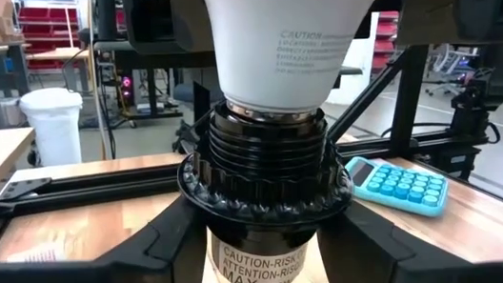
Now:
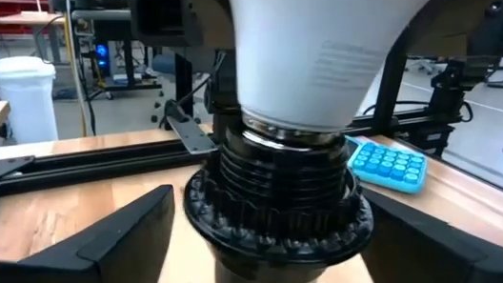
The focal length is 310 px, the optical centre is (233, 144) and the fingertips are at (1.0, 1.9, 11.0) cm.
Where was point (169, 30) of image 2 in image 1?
[163, 38]
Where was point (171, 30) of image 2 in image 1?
[165, 38]
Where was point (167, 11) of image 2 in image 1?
[160, 21]
